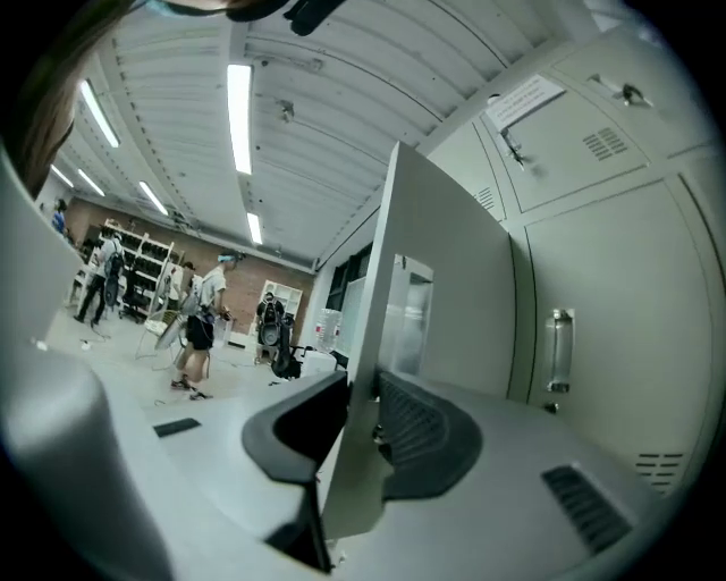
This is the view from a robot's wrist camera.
What's the z-distance of point (355, 127) from the camera?

Close to 1.26 meters.

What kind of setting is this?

An indoor workroom with metal lockers

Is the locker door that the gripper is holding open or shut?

The locker door in the gripper is open.

Find which of the door seen at (437, 262) and point (254, 190) lies farther from the camera.

Point (254, 190), by depth.

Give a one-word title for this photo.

Lockers

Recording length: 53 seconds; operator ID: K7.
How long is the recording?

53 seconds

Work out how much farther point (307, 230) lies from the camera than point (235, 154) does.

It's 1.98 meters farther away.

